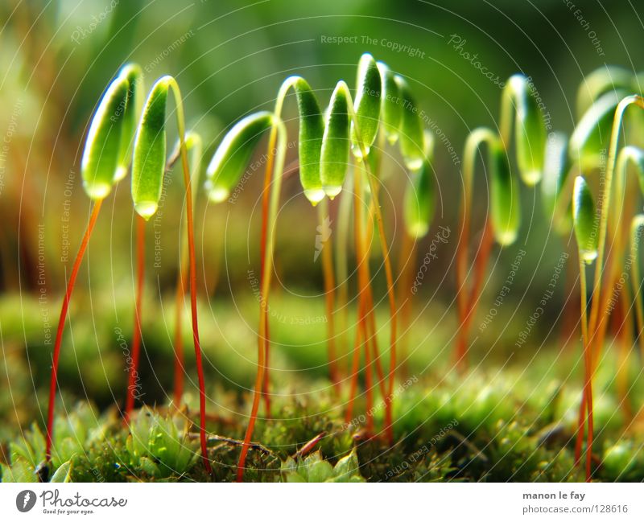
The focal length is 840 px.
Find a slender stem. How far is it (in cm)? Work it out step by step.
Position in the image: (192, 274)
Opposite edges: (173, 78), (208, 470)
Apparent size = √((208 − 173)² + (470 − 78)²) = 394 px
Real size ≈ 1.0 cm
Depth = focal length × real size ÷ apparent size = 840 × 1.0 ÷ 394 = 2.1 cm
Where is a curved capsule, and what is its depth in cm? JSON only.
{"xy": [150, 152], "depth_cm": 2.1}
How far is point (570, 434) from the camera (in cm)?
2.6
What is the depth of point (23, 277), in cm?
3.3
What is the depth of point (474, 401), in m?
0.026
